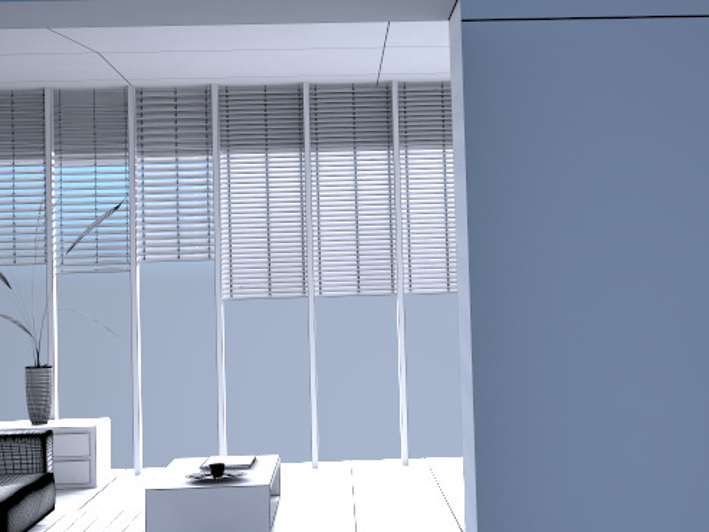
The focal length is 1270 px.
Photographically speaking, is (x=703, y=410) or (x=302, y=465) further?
(x=302, y=465)

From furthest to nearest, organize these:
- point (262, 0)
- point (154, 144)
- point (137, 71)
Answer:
point (154, 144) → point (137, 71) → point (262, 0)

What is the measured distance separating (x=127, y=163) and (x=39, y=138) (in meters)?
0.79

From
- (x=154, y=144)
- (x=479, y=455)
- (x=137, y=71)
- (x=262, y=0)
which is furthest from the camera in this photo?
(x=154, y=144)

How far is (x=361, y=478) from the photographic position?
31.0ft

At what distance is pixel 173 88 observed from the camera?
10.3 metres

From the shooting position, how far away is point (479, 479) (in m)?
3.85

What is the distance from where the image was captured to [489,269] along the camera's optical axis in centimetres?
386

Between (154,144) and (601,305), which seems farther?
(154,144)

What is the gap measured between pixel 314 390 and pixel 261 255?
1.16 m

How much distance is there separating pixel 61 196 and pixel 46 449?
266cm

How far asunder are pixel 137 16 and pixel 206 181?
6473 mm

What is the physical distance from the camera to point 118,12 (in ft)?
12.0

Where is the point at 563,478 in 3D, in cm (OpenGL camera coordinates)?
(63, -64, -385)

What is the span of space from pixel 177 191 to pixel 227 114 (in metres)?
0.74

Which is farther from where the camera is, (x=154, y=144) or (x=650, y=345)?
(x=154, y=144)

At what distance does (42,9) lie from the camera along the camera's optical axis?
3.60 m

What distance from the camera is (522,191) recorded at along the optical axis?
12.7ft

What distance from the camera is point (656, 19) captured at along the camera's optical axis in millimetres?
3878

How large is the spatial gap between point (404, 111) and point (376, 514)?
361 cm

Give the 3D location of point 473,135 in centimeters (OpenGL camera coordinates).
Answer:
(37, 40, -386)

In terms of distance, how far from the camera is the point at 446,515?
780 cm

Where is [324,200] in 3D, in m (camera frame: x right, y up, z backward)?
(-0.24, 0.53, -10.16)
